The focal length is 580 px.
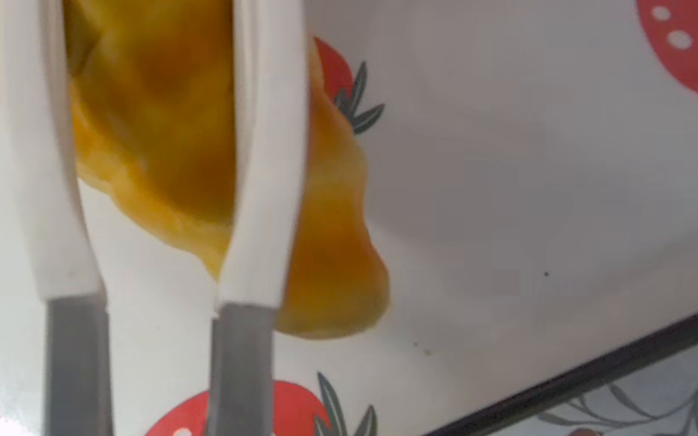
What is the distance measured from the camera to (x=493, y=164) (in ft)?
0.681

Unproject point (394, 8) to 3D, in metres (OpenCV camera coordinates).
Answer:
(0.012, -0.064, 0.205)

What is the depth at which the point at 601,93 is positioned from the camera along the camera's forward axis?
0.214 m

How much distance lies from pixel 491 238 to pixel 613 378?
0.156 ft

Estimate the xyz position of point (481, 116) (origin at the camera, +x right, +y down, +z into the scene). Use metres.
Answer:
(0.038, -0.030, 0.208)

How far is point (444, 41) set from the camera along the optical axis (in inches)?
8.14

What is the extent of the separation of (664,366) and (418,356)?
0.072 m

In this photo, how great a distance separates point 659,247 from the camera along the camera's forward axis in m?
0.214

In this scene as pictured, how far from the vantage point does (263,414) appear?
0.065 metres

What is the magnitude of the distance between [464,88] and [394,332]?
3.03 inches

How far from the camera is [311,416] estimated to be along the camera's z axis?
0.193 m

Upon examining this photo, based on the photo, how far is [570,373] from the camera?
195 mm

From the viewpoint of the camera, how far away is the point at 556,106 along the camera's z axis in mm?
211

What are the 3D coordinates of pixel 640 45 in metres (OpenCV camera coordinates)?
(0.083, -0.050, 0.216)

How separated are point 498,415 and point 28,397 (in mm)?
149

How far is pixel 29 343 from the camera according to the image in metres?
0.178

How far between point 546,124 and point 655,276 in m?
0.052

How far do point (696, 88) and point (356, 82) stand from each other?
0.324ft
